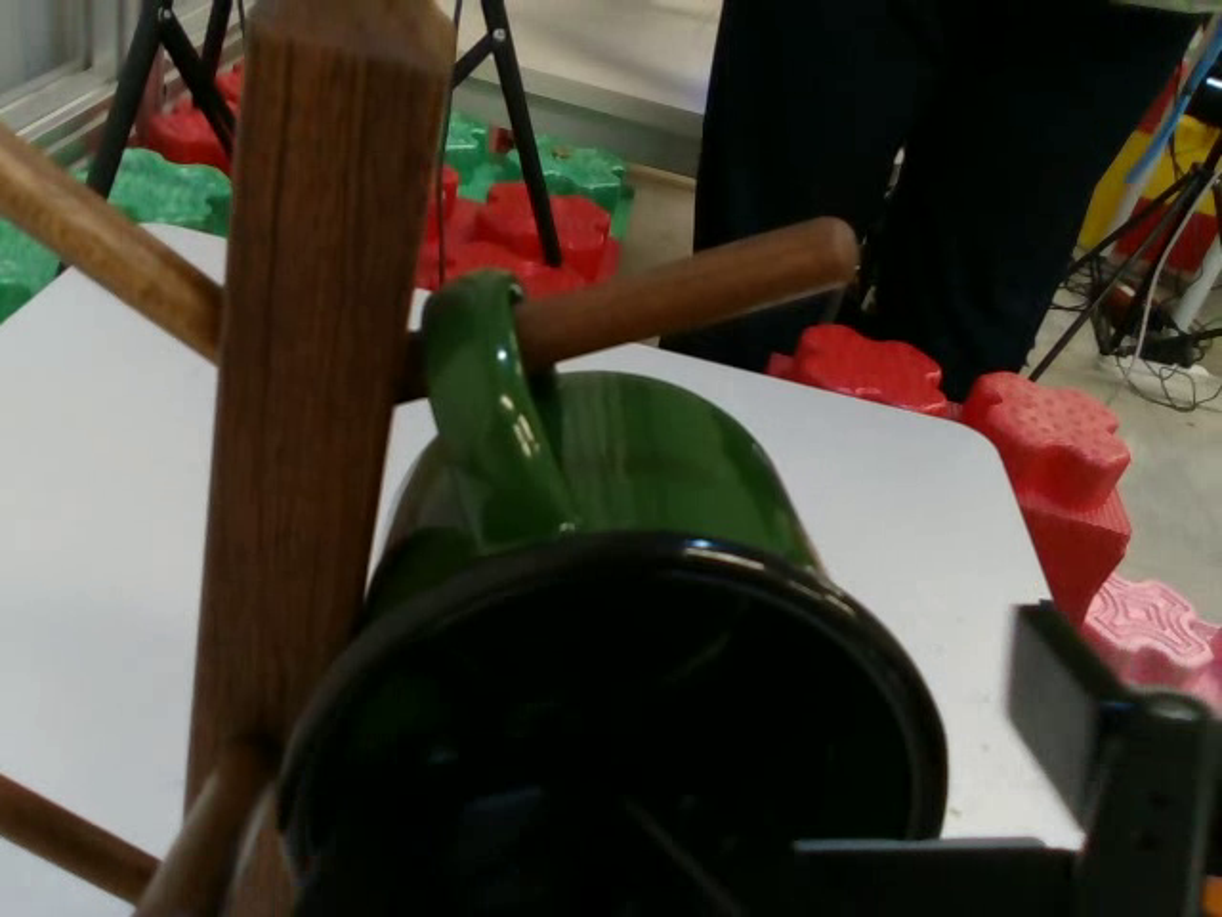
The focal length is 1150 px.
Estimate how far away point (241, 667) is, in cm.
17.8
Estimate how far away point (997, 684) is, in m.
0.575
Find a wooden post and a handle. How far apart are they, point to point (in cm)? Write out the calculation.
Wooden post: at (346, 77), depth ≈ 12.8 cm
Handle: at (510, 482), depth ≈ 14.5 cm
Offset across the image ≈ 4.8 cm
Depth offset = 14.5 - 12.8 = 1.7 cm
Total distance = √(offset across the image² + depth offset²) = √(4.8² + 1.7²) = 5.1 cm
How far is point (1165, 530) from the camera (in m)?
2.003
